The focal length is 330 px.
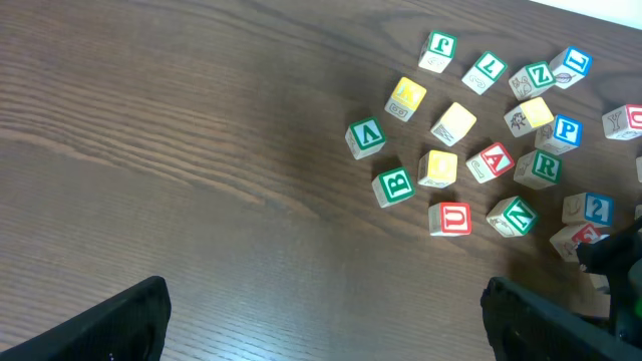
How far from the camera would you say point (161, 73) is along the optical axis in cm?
36.2

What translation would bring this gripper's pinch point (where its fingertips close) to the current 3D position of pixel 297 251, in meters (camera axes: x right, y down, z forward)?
(-0.025, 0.037, 0.232)

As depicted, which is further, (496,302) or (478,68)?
(478,68)

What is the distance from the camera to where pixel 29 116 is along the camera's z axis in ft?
1.109

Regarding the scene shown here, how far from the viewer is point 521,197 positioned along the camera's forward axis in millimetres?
362

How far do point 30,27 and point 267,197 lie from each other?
1.086 feet

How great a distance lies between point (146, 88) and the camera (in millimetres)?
356

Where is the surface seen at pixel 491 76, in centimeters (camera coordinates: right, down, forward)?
(18.7, -11.7, 36.1)

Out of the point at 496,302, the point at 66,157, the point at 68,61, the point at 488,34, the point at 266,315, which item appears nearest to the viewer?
the point at 496,302

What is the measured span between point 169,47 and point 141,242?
0.219 metres

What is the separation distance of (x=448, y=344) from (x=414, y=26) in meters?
0.364

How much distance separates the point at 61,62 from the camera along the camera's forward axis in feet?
1.167

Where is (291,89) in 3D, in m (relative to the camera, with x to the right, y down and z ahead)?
(-0.036, -0.104, 0.370)

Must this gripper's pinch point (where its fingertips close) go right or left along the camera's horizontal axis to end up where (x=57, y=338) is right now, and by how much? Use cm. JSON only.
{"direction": "left", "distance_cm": 5.0}

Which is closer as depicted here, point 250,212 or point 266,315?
point 266,315

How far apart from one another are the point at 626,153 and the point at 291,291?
423 millimetres

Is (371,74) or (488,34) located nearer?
(371,74)

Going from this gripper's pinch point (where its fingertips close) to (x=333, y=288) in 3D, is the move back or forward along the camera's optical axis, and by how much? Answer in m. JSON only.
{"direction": "forward", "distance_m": 0.227}

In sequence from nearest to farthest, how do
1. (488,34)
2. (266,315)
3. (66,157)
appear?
(266,315), (66,157), (488,34)

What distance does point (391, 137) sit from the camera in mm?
366

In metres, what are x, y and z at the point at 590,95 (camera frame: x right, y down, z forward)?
(0.332, -0.106, 0.402)

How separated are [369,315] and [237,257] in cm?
14.2

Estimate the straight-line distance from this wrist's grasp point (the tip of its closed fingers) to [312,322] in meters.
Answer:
0.241

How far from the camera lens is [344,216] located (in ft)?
1.116

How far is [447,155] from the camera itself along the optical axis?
0.332 m

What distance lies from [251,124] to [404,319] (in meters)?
0.256

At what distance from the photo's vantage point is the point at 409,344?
31.5 centimetres
